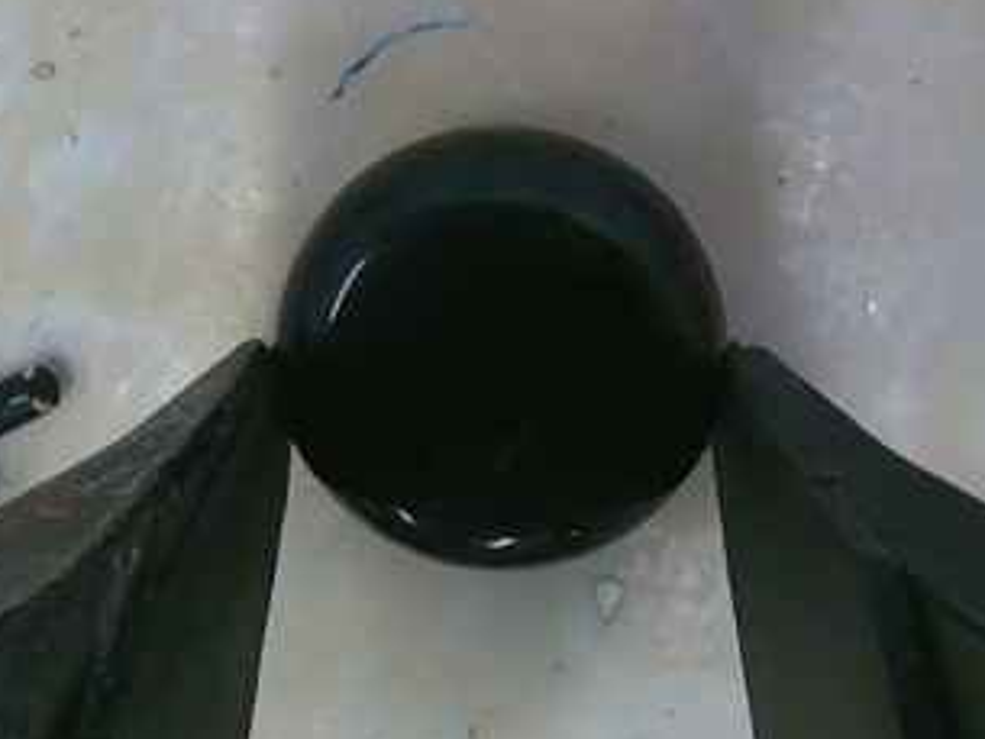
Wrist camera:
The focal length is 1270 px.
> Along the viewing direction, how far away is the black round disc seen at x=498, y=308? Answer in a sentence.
The camera sees the black round disc seen at x=498, y=308 at a depth of 13.5cm.
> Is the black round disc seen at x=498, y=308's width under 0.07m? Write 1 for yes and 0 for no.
1
